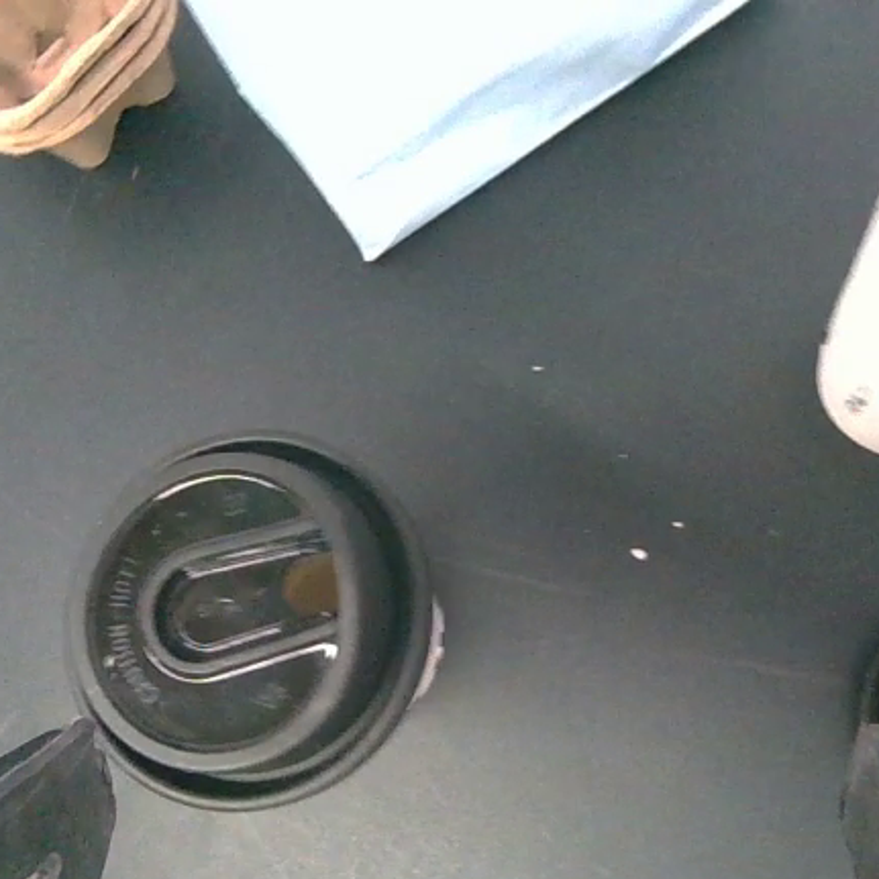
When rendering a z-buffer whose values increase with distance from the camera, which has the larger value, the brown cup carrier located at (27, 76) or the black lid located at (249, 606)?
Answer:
the brown cup carrier
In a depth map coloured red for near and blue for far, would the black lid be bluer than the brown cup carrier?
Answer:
no
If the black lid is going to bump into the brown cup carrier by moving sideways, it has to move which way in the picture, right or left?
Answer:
left
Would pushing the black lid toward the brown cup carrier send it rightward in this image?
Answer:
no
